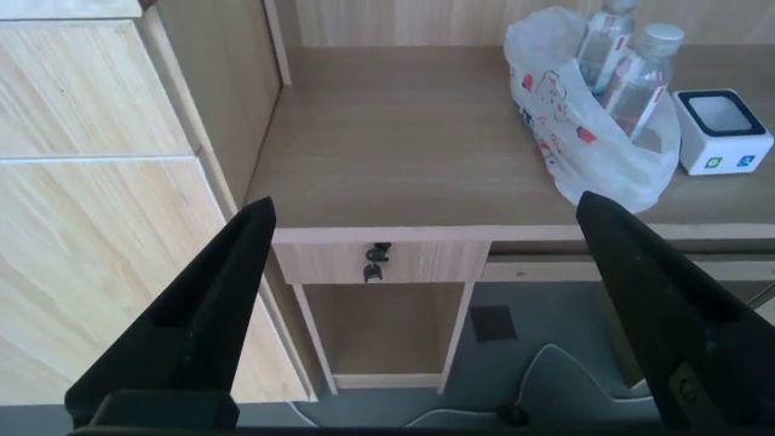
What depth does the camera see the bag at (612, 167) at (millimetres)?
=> approx. 430 millimetres
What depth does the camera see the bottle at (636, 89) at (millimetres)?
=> approx. 417 millimetres
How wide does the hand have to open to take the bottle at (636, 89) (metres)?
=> approx. 0.055 metres
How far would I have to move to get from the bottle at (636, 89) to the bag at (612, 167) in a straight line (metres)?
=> approx. 0.085 metres
